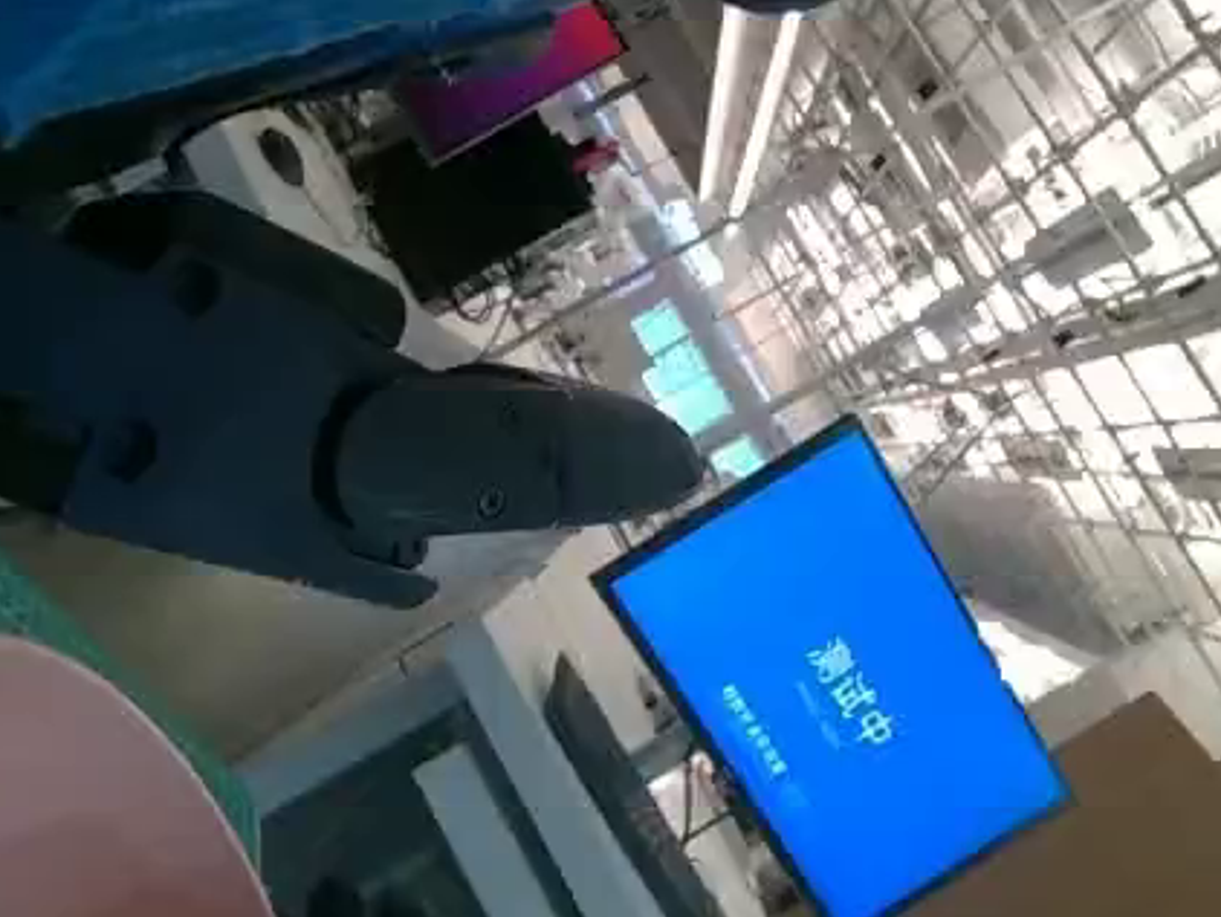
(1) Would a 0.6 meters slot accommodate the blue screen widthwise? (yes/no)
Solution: yes
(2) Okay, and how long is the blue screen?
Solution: 0.49 meters
